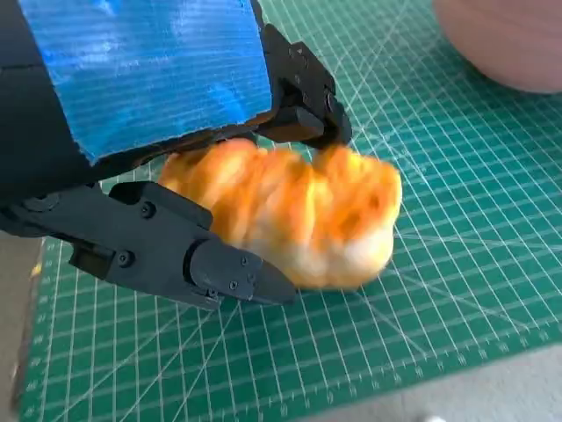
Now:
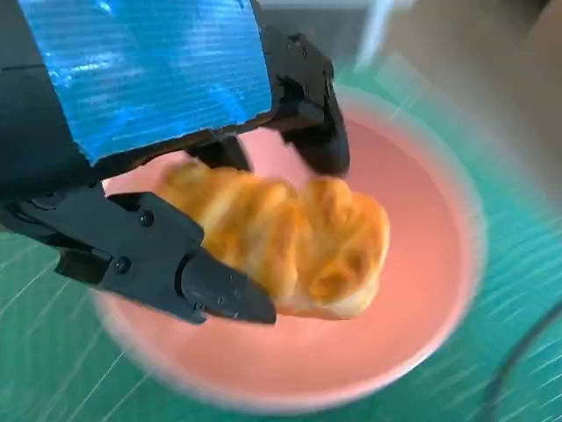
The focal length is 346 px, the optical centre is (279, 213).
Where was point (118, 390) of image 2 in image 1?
[403, 111]
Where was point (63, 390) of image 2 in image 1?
[353, 108]
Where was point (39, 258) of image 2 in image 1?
[291, 29]
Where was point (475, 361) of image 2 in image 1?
out of view
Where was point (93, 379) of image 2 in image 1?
[376, 103]
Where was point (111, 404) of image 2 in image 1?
[401, 119]
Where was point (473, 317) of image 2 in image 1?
out of view
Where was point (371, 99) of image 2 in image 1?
out of view
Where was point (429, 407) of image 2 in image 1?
out of view
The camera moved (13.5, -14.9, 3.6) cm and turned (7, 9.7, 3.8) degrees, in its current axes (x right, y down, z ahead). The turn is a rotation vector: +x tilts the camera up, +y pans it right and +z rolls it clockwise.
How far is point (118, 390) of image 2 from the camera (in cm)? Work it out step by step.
Same point in image 1: (403, 111)
Lens distortion: small
Corrected for the turn = (403, 111) rotated by (-7, -9.7, -3.8) degrees = (333, 153)
Shift in y = 153 - 390 = -237 px
Pixels from centre = 153 - 213 = -60 px
Depth = (focal length * move down - pixels from centre * move ahead) / shift = (346 * (-14.9) - (-60) * 3.6) / (-237) = (-5155.4 - (-216)) / (-237) = -4939.4 / (-237) = 20.8 cm
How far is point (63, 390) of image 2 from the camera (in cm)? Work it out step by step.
Same point in image 1: (353, 108)
Lens distortion: small
Corrected for the turn = (353, 108) rotated by (-7, -9.7, -3.8) degrees = (287, 152)
Shift in y = 152 - 390 = -238 px
Pixels from centre = 152 - 213 = -61 px
Depth = (focal length * move down - pixels from centre * move ahead) / shift = (346 * (-14.9) - (-61) * 3.6) / (-238) = (-5155.4 - (-219.6)) / (-238) = -4935.8 / (-238) = 20.7 cm
